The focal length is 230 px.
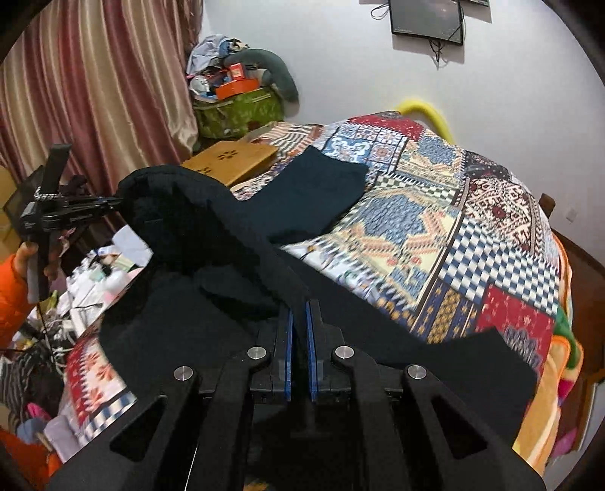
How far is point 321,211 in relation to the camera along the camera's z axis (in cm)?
40.5

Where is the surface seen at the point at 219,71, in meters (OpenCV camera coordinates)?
(-0.583, -1.364, 1.325)

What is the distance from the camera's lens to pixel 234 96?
1.219 m

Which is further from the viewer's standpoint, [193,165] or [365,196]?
[193,165]

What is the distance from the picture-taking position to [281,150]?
0.880 m

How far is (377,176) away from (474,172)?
10.70 inches

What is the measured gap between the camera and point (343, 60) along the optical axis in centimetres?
108.6

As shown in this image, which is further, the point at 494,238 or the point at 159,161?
the point at 159,161

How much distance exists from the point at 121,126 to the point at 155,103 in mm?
296

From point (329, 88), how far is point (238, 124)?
2.180 feet

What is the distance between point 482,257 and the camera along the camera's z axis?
29.1 cm

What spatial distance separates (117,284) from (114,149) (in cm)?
124.4

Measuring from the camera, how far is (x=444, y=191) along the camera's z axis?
1.399 feet

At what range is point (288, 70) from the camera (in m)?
1.322

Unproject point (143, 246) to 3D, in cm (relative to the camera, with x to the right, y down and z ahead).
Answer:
(-49.9, -1.5, 65.3)

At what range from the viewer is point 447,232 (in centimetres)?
31.9

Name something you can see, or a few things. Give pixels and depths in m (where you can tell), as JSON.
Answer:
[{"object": "yellow tube", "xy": [427, 111], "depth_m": 1.029}, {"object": "monitor", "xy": [427, 16]}, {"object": "quilt", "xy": [434, 211], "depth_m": 0.345}, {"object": "pants", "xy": [212, 241]}]

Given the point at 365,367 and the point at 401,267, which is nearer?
the point at 365,367
